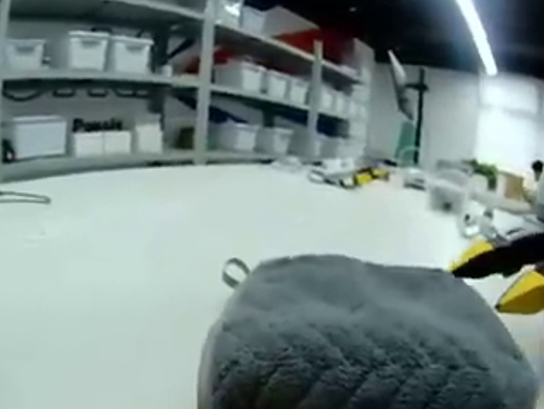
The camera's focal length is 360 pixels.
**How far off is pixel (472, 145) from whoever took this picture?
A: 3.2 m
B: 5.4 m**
B

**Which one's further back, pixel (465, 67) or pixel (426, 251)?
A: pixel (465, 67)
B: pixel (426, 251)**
A

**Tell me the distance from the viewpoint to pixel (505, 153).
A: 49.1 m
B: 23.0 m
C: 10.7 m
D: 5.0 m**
D

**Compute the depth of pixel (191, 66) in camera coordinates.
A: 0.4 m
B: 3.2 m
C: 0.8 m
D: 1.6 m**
B

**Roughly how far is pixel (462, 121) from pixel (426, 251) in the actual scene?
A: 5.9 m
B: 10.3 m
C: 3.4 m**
A

